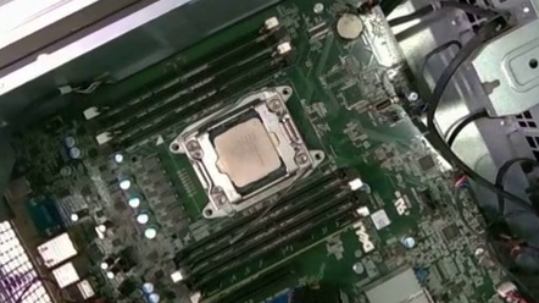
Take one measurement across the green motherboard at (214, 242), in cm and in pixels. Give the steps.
Real size ≈ 28.4 cm
Endpoints: (87, 301), (427, 145)
Apparent size = sqrt((427 - 87)^2 + (301 - 145)^2) = 374 px
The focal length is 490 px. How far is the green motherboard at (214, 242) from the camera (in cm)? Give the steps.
Depth = focal length * real size / apparent size = 490 * 28.4 / 374 = 37.2 cm
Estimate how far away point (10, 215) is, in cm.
33.0
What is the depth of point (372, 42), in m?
0.38
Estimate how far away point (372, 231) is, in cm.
38.2
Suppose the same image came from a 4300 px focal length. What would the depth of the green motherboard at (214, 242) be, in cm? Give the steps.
Depth = focal length * real size / apparent size = 4300 * 28.4 / 374 = 326.5 cm
